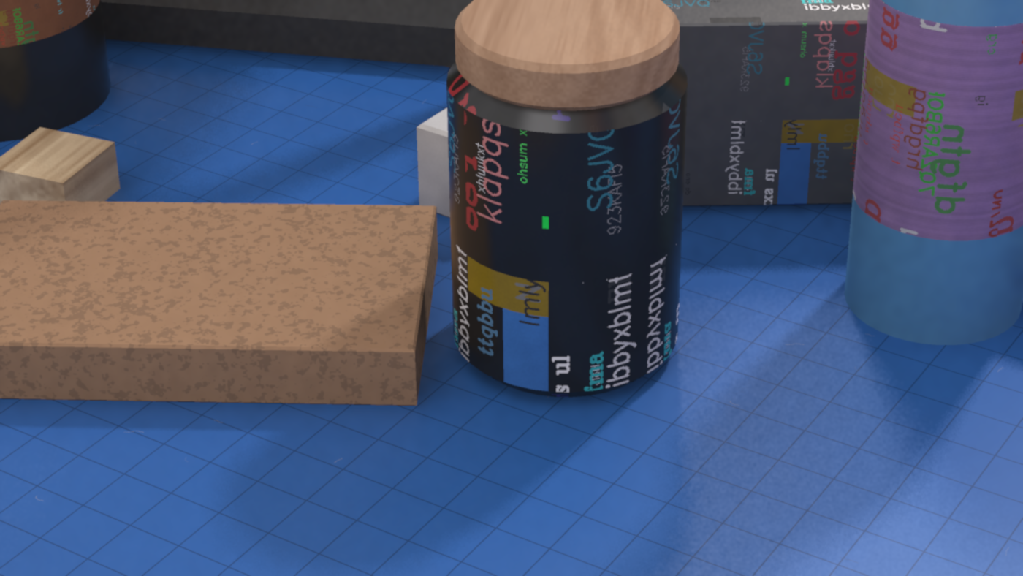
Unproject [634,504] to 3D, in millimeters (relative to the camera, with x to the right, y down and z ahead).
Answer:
(37, 64, 629)

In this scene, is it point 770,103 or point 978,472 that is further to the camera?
point 770,103

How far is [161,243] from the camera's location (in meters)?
0.721

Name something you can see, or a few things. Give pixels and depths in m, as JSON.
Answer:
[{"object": "block", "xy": [59, 168], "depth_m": 0.772}]

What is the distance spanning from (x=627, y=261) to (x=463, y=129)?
0.212 ft

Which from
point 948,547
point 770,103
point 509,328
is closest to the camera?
point 948,547

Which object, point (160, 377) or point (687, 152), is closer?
point (160, 377)

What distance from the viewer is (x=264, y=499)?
632 millimetres

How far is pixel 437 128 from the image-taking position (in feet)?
2.502

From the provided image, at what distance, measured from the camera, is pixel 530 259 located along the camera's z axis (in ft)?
2.120

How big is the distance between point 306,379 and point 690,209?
0.598 ft

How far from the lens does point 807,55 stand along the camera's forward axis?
748 mm

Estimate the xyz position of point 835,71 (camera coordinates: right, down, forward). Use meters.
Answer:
(0.115, -0.077, 0.751)

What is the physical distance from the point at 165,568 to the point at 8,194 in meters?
0.223

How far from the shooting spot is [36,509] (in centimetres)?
62.9

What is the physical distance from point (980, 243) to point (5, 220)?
33.2cm

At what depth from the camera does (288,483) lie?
0.639 metres

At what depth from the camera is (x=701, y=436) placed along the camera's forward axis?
2.160 ft
